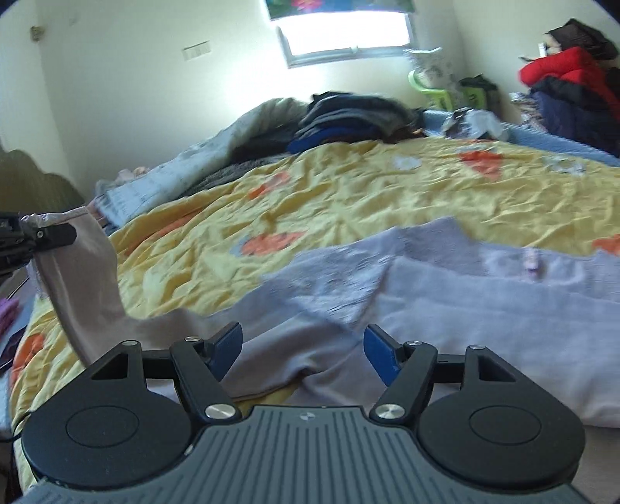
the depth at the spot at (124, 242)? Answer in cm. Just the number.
50.2

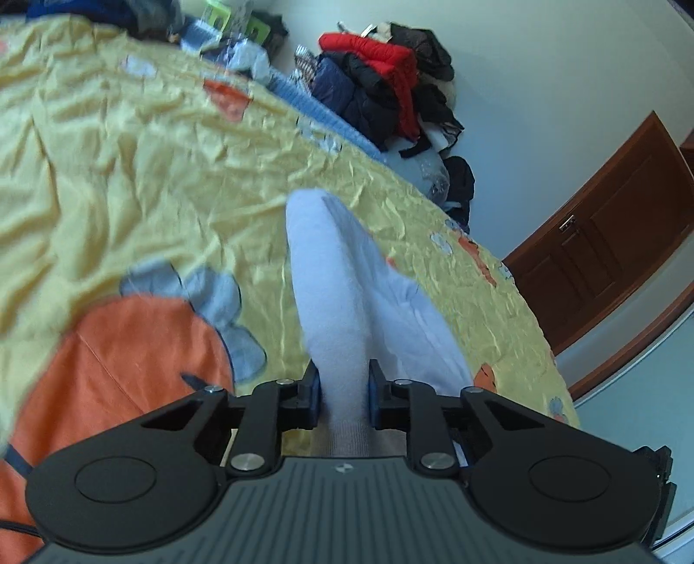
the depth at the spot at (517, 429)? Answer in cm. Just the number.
7.2

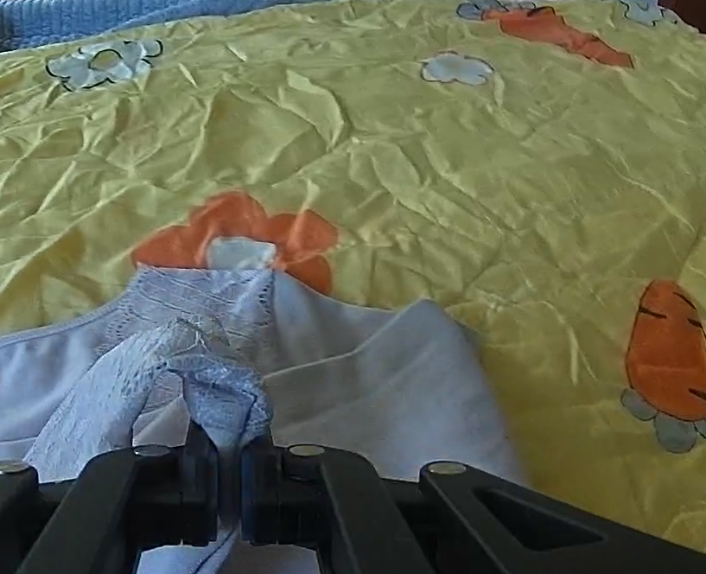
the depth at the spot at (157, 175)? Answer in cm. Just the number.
36.1

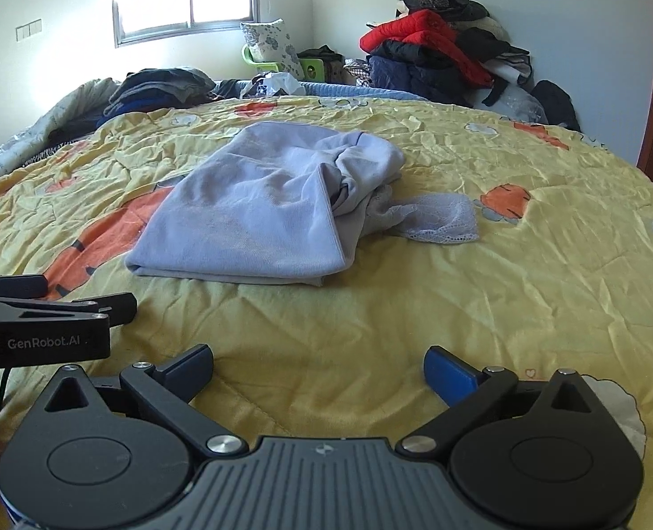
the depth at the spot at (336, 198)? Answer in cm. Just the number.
20.4

